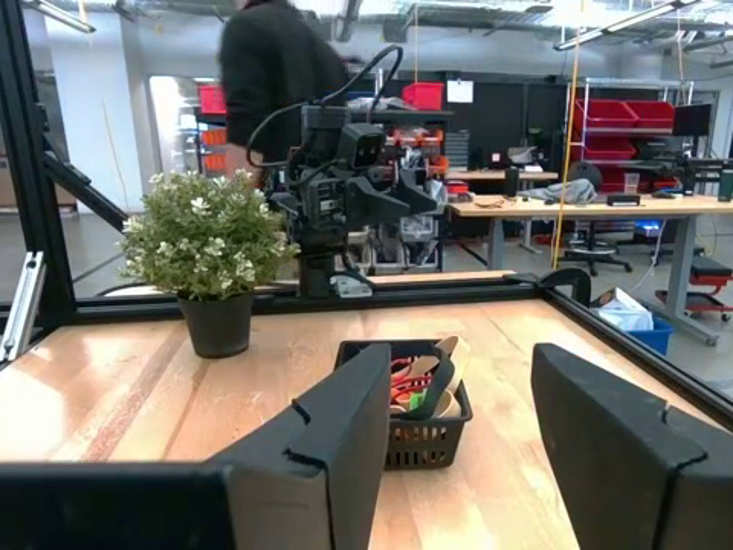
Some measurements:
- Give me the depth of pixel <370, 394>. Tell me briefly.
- The camera is 0.3 ft from pixel <370, 394>.
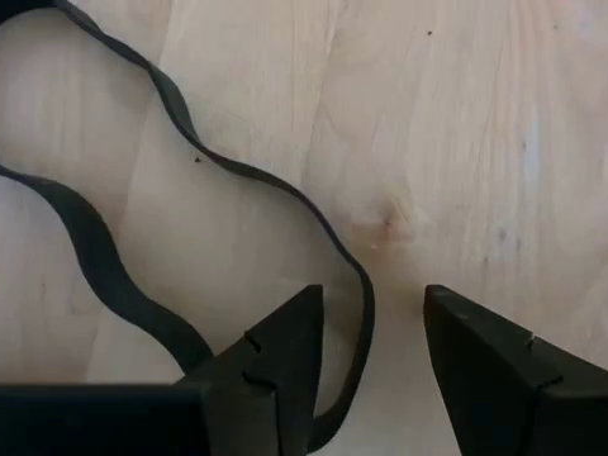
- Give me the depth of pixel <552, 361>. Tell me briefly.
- The camera is 0.2 ft from pixel <552, 361>.
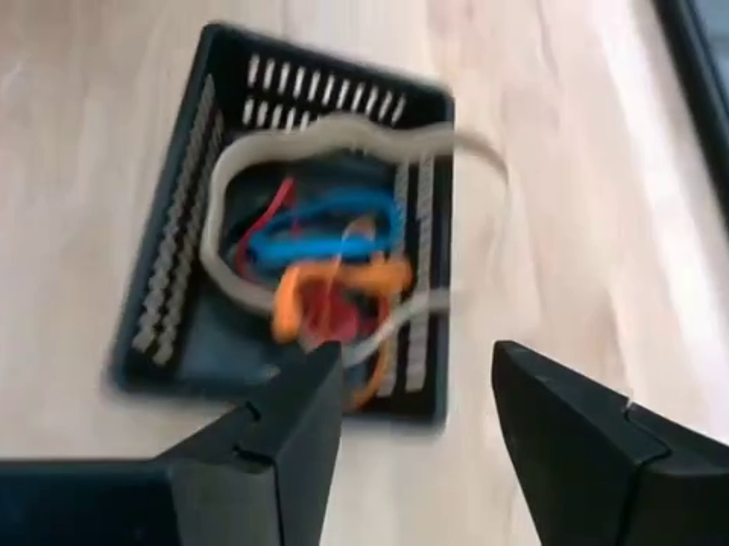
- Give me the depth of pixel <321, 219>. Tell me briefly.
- The camera is 0.8 ft from pixel <321, 219>.
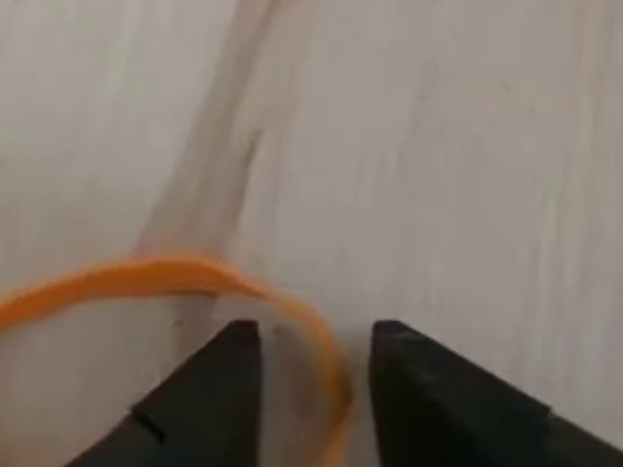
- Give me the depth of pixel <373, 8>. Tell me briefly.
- The camera is 0.4 ft from pixel <373, 8>.
